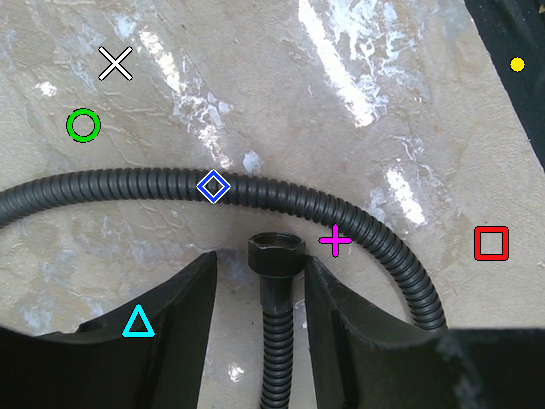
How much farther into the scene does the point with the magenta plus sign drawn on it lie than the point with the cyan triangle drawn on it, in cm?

7.4cm

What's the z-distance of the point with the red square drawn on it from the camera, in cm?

15.0cm

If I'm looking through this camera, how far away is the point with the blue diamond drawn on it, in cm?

13.8cm

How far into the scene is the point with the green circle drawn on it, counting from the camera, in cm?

14.4cm

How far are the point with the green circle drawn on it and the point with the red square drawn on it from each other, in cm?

19.0cm

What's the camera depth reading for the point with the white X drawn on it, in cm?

13.9cm

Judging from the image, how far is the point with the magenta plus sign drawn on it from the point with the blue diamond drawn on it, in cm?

5.9cm

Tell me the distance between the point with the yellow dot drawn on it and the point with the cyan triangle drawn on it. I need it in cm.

16.8cm

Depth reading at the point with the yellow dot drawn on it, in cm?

13.6cm

